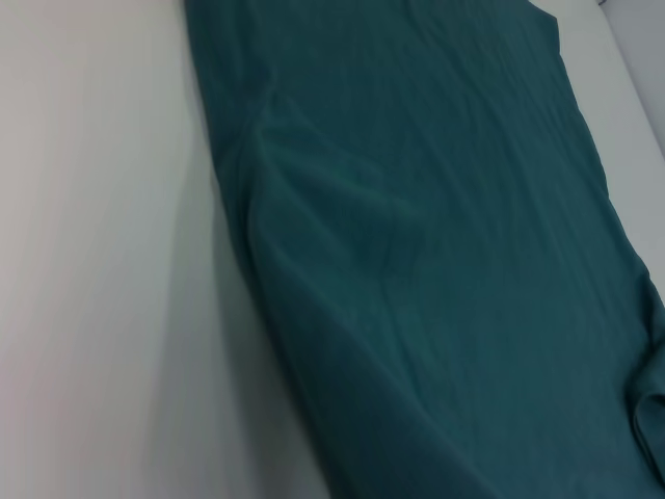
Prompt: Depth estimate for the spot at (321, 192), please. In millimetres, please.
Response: Somewhere near 267 mm.

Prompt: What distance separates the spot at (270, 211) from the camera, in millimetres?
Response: 233 mm.

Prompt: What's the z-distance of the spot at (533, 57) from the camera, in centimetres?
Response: About 66.1 cm from the camera.

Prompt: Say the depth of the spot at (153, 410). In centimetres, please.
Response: 18.5 cm.

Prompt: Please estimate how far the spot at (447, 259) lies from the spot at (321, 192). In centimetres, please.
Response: Somewhere around 11.0 cm.

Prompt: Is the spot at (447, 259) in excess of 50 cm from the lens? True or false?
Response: False

